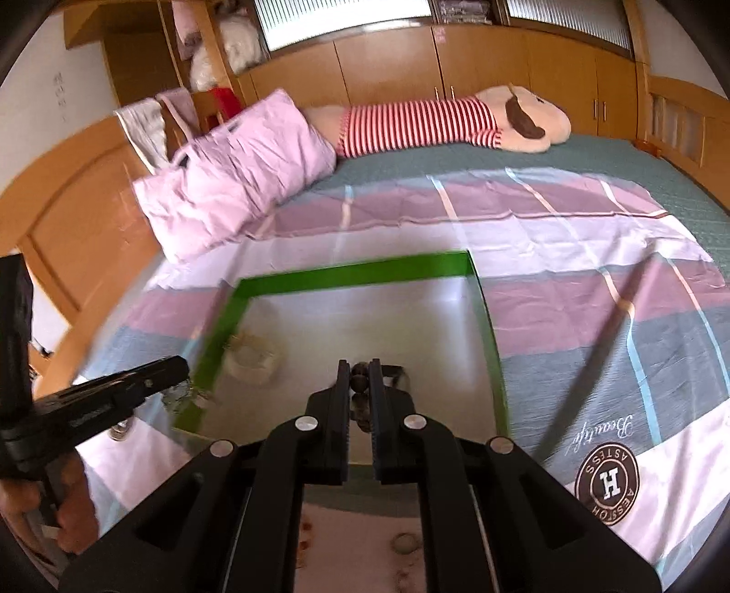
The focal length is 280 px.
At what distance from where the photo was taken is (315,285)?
32.6cm

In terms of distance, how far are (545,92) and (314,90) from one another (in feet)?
3.165

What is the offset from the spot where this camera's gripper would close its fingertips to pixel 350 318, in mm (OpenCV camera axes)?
(-13, -12, 209)

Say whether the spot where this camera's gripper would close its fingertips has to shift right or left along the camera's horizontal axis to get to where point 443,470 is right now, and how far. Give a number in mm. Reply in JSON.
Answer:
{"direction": "right", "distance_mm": 19}

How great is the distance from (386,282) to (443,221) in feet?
0.718

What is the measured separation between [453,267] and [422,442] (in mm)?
245

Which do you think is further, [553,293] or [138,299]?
[138,299]

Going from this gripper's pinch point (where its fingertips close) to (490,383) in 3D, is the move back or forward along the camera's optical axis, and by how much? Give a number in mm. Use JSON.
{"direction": "forward", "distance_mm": 73}

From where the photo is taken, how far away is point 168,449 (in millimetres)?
246

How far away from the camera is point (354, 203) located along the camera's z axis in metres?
0.576

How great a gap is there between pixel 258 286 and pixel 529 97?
0.984 metres

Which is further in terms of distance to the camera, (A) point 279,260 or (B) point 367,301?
(A) point 279,260

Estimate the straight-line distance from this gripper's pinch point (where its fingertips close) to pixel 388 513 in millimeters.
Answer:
146

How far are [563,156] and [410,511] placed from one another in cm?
94.0

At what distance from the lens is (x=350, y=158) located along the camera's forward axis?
85.1 cm

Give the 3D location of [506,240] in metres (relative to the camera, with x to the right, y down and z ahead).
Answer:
(0.223, -0.088, 0.382)

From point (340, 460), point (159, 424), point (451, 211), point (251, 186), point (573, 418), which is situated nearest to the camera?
point (340, 460)

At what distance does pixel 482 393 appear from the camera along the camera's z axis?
0.758 ft

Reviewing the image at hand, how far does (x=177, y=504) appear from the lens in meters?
0.043

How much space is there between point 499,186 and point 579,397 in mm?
463

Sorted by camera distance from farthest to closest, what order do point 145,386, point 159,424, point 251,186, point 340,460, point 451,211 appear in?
point 251,186 > point 451,211 > point 159,424 > point 145,386 > point 340,460

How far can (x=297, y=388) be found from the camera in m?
0.285

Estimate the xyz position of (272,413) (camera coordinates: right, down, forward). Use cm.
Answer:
(-9.2, 12.1, 26.7)

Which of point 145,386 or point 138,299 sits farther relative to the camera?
point 138,299

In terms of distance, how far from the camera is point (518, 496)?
46 mm

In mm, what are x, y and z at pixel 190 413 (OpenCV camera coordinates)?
(-165, 112, 219)

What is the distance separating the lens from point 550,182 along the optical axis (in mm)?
484
